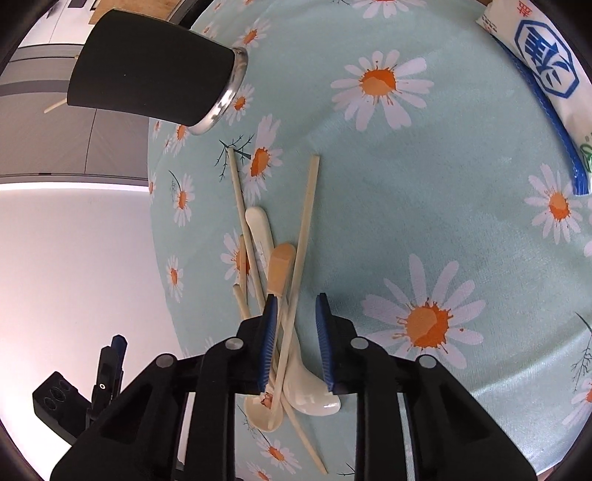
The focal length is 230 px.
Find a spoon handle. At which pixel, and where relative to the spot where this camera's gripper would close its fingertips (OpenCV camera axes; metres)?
[279, 266], offset (-0.010, -0.024, 0.008)

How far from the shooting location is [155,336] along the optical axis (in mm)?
1093

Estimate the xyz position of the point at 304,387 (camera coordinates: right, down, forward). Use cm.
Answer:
(0.7, 8.8, 12.1)

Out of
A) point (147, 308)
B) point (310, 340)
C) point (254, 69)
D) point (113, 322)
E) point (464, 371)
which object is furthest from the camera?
point (147, 308)

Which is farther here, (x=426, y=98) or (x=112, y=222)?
(x=112, y=222)

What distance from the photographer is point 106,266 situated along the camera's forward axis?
1019mm

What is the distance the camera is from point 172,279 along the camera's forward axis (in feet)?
0.873

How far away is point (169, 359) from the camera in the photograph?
0.068 metres

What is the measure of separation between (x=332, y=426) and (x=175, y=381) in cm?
12.2

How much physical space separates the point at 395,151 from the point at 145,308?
1455mm

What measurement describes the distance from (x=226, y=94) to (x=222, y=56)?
0.045 m

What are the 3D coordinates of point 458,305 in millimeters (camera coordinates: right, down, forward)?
(76, 27, 81)

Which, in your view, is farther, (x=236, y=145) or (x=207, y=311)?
(x=207, y=311)

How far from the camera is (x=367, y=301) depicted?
111mm

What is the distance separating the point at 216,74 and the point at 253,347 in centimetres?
22.4

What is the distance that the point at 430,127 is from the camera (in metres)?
0.085

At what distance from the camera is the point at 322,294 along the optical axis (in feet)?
0.389

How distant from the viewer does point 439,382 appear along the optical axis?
54 mm
